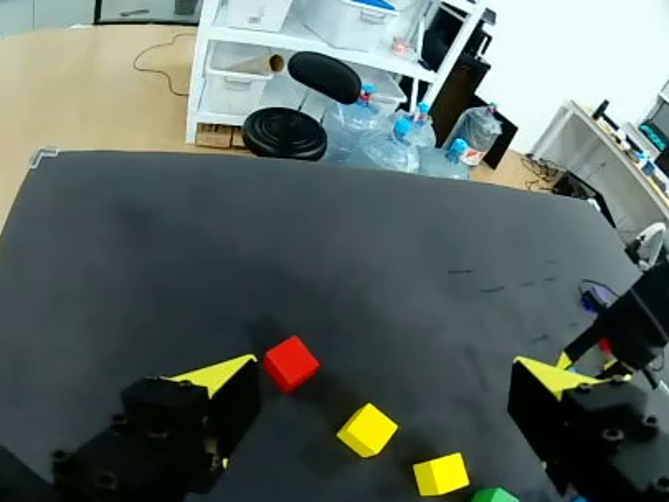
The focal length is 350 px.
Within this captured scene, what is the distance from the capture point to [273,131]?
1.16 meters

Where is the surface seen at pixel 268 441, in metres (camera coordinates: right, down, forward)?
(-0.055, 0.145, 0.235)

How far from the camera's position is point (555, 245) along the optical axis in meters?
0.54

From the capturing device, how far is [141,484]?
46 mm

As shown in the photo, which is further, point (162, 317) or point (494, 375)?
point (494, 375)

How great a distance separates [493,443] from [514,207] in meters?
0.43

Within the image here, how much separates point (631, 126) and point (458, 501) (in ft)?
11.61

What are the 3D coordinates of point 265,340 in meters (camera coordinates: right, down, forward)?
(-0.061, 0.077, 0.288)

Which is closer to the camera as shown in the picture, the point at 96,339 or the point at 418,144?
the point at 96,339

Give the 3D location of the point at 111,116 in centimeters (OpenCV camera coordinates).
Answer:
(-123.7, -69.1, 149.7)

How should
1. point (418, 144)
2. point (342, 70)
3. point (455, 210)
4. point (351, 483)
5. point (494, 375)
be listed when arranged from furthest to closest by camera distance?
point (418, 144), point (342, 70), point (455, 210), point (494, 375), point (351, 483)

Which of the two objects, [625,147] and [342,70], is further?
[625,147]

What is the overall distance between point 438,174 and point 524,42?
143.8 cm

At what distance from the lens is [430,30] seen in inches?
65.18

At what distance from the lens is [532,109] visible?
2.27 meters

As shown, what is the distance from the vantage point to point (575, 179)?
7.793ft

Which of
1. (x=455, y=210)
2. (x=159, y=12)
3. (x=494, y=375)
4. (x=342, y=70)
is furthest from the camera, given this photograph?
(x=159, y=12)

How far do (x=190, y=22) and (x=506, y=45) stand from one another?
2671mm

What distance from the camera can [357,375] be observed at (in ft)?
0.96

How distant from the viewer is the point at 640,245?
245 mm

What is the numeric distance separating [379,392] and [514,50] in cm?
243.7

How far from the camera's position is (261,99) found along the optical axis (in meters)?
1.45

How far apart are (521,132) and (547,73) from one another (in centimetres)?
60.4
